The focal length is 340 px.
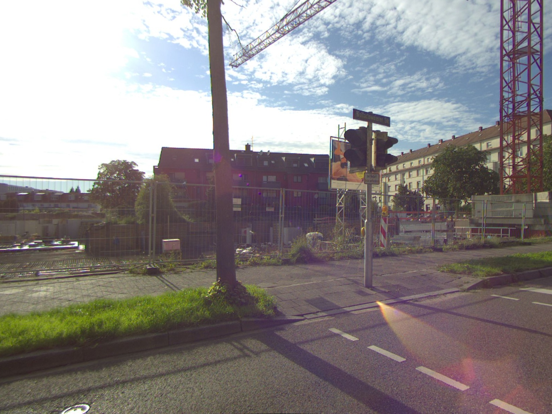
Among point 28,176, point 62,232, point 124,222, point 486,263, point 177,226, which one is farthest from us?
point 62,232

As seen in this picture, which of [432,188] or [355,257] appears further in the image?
[432,188]

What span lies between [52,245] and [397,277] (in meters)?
46.5

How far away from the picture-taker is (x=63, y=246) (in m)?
43.4

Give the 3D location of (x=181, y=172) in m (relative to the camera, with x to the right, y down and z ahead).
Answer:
(-16.59, -5.88, 60.29)

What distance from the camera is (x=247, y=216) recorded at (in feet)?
159

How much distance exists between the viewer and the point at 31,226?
59.7 meters

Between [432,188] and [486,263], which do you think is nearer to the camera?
[486,263]

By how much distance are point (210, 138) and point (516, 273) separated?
821cm

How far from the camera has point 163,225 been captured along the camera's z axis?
41.5m

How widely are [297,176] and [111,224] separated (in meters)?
36.1

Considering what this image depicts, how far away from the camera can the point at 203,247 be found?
127ft

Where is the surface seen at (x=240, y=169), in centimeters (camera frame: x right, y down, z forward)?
(-643, -672, 6266)

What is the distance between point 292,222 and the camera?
168 feet

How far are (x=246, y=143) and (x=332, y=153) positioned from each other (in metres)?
56.3

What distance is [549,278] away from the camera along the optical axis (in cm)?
824

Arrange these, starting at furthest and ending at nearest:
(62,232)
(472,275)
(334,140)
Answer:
(62,232) > (334,140) > (472,275)

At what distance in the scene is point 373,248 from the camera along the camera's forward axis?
11.2m

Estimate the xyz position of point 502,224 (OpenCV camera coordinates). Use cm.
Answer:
(1795, 131, 2664)

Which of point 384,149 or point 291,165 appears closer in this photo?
point 384,149

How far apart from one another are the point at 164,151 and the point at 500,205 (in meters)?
53.7

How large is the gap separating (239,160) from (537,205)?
47337 millimetres

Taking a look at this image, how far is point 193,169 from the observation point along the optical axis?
60648 mm
